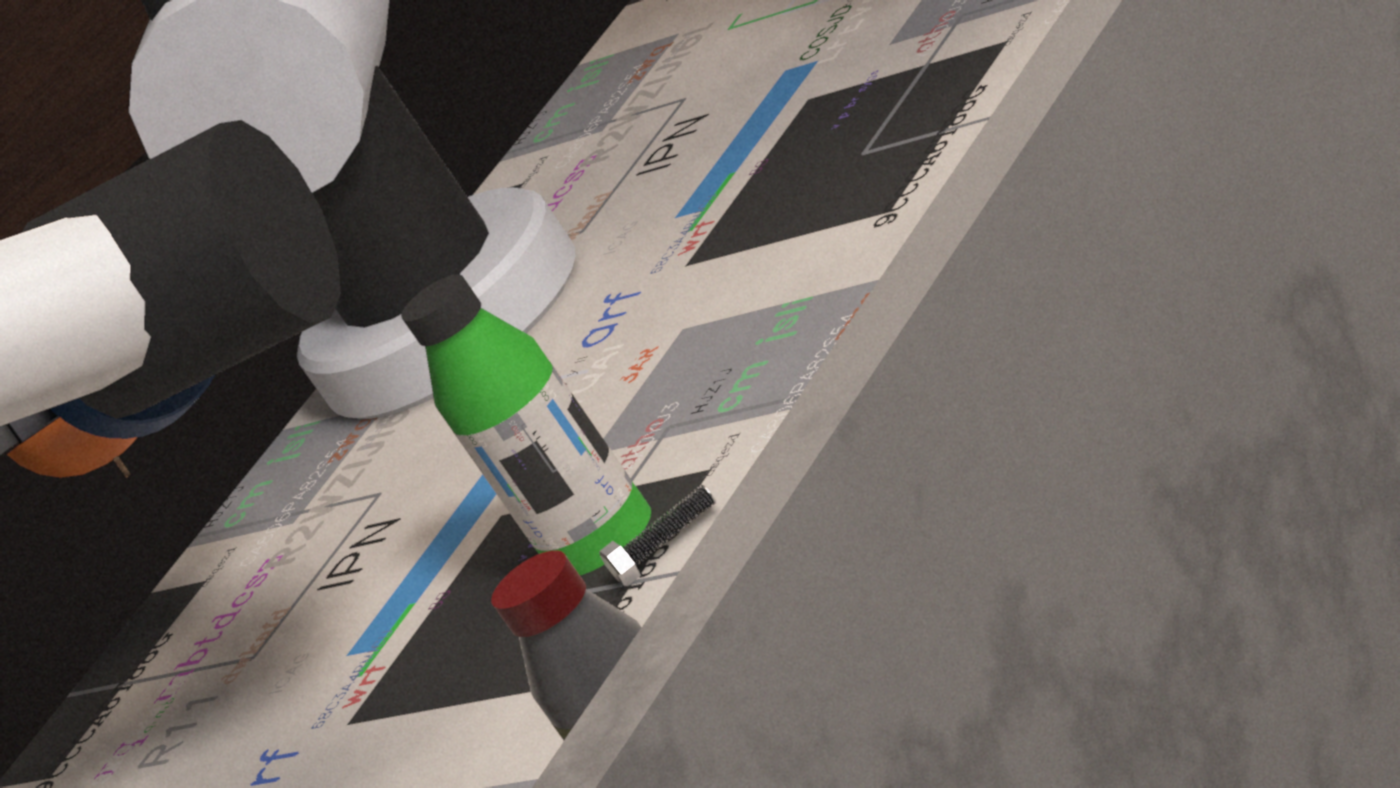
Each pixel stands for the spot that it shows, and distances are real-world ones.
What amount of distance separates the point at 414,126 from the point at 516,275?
87 millimetres

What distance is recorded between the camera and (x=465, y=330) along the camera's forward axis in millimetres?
1654

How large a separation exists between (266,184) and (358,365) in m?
0.384

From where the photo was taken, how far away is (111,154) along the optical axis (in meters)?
5.211

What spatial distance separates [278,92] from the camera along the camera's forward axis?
1.882 metres

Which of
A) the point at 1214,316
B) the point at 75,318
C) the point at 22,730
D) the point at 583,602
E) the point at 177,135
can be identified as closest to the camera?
the point at 1214,316

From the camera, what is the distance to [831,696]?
880 millimetres

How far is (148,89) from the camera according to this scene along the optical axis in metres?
1.884

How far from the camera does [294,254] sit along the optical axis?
1.556 meters

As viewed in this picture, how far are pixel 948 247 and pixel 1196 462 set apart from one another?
3.78 inches

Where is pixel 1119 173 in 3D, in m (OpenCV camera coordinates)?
(0.101, -0.053, 0.994)

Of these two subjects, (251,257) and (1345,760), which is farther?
(251,257)

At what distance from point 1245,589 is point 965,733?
120 millimetres

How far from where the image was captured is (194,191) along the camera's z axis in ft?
4.993

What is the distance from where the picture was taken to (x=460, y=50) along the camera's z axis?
15.947 feet

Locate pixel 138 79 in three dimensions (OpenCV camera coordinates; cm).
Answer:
(-25.5, -14.3, 188.2)

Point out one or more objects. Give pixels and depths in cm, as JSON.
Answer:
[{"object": "bolt", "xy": [654, 536], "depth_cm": 165.8}]

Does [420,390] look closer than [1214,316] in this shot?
No
